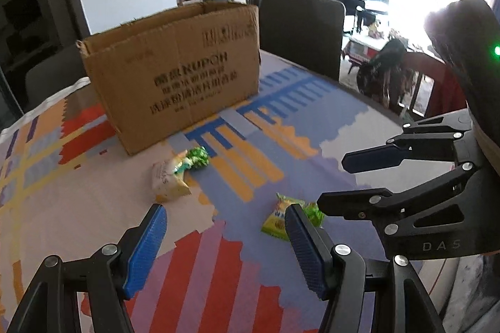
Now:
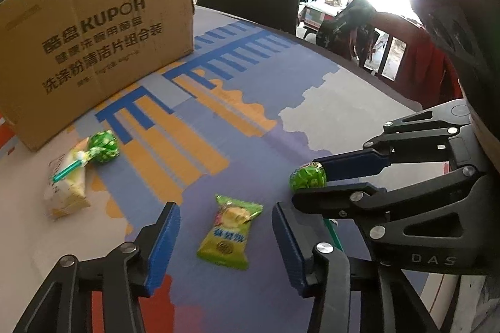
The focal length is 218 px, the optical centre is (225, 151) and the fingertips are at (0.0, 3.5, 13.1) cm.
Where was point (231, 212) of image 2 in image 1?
[286, 203]
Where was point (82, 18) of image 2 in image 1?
[184, 64]
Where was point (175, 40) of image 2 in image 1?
[246, 84]
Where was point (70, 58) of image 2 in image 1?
[172, 91]
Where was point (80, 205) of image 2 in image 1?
[181, 193]
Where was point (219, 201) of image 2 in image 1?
[279, 196]
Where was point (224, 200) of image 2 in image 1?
[282, 195]
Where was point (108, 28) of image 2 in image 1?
[201, 73]
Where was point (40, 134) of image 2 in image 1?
[139, 143]
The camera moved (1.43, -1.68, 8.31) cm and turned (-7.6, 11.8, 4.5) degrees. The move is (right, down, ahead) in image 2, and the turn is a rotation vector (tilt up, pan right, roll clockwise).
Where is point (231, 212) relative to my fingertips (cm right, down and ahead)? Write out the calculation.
In image 1: (286, 203)
Lens distortion: small
With the camera's turn undone = (286, 203) rotated by (7.6, -11.8, -4.5) degrees = (241, 169)
Shift in y = 169 - 212 = -43 px
Pixels from centre = 169 - 151 = 18 px
Depth = (focal length × move down - pixels from centre × move ahead) / shift = (218 × (-1.68) - 18 × 8.31) / (-43) = (-366.24 - 149.58) / (-43) = -515.82 / (-43) = 12.0 cm
Right of the camera = (x - centre x) × depth / focal length = (231 - 225) × 12.0 / 218 = 0.3 cm
Down from the camera = (y - centre y) × depth / focal length = (212 - 151) × 12.0 / 218 = 3.4 cm
Offset = (right, down, depth) - fingertips = (0.3, 3.4, 12.0) - (0.0, 3.5, 13.1) = (0.3, -0.1, -1.1) cm
Would the fingertips close on that exact spot? yes
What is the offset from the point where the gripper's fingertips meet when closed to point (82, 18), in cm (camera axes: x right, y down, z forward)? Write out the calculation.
In image 1: (184, 64)
Lens distortion: too large to triangulate
Depth ≈ 12.6 cm
Right of the camera ≈ -11.8 cm
Down from the camera ≈ -11.0 cm
Offset = (right, down, depth) - fingertips = (-11.8, -11.0, 12.6) - (0.0, 3.5, 13.1) = (-11.8, -14.5, -0.5) cm
Would the fingertips close on that exact spot? no
